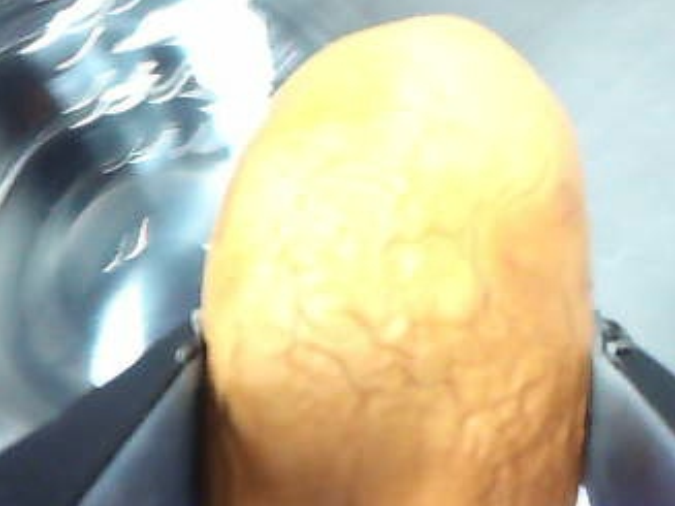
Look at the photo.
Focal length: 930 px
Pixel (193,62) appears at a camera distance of 45.3 cm.
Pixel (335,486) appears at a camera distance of 11.1 cm.
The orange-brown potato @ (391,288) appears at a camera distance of 10.8 cm.
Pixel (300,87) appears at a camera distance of 13.0 cm.
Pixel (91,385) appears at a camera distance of 47.3 cm.
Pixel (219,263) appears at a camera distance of 12.2 cm.
